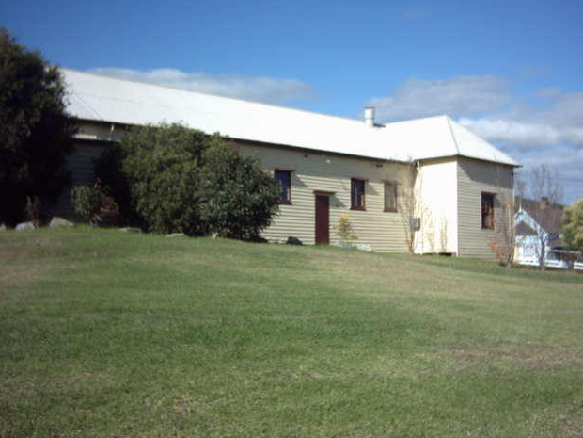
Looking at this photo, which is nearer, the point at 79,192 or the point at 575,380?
the point at 575,380

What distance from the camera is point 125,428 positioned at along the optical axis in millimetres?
5200

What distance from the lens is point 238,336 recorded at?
306 inches

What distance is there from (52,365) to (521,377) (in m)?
5.60

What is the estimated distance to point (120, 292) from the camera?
32.3ft

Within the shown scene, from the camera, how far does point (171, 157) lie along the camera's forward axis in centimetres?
1829

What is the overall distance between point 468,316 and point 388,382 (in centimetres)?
443

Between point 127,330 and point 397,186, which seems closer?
point 127,330

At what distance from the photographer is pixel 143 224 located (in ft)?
63.3

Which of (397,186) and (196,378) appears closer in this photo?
(196,378)

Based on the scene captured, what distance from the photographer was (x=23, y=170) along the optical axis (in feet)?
53.6

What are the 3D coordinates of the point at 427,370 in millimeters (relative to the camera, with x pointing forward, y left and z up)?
(7414, -1663, -1853)

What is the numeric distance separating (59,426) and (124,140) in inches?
590

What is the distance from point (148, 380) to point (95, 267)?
620cm

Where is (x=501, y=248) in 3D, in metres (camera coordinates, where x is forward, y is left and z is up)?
(28.22, -9.79, -1.36)

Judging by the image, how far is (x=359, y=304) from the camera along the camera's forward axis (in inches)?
409

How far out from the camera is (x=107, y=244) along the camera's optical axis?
1393 centimetres

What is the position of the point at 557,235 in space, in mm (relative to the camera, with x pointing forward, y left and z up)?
(29220, -12810, -816)

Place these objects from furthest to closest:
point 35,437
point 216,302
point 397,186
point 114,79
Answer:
1. point 397,186
2. point 114,79
3. point 216,302
4. point 35,437

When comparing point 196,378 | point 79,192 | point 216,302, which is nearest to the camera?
point 196,378

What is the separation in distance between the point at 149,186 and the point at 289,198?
7.91m

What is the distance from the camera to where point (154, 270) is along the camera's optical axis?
38.8ft

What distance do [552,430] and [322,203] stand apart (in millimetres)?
20128
